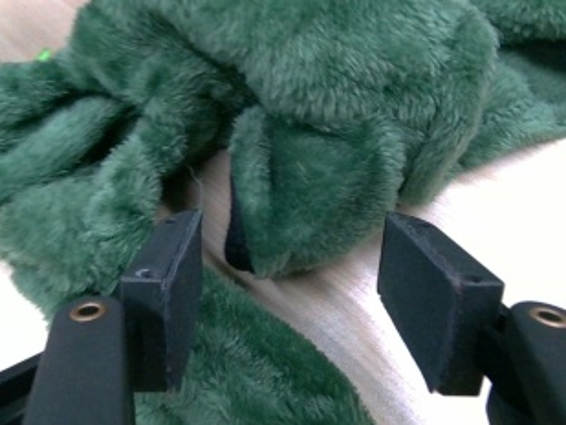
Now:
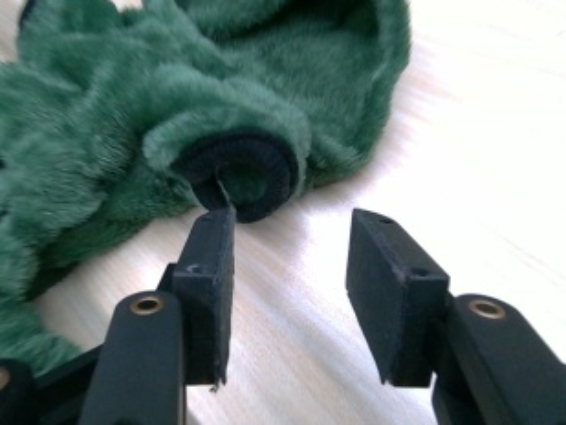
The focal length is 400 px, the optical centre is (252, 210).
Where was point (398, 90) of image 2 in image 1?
hidden
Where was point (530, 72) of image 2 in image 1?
out of view
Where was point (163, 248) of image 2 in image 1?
hidden
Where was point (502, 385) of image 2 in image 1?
on the gripper
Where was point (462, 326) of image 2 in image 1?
on the gripper
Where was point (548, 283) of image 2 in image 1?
out of view
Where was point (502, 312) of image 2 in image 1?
on the gripper
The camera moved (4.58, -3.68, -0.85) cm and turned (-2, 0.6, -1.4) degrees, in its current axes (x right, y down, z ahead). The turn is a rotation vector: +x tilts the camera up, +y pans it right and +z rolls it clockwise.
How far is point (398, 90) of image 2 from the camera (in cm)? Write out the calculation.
In image 1: hidden, so can't triangulate
Depth ≈ 18.9 cm
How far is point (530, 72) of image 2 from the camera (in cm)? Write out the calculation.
In image 1: out of view, so can't triangulate
Depth ≈ 18.7 cm
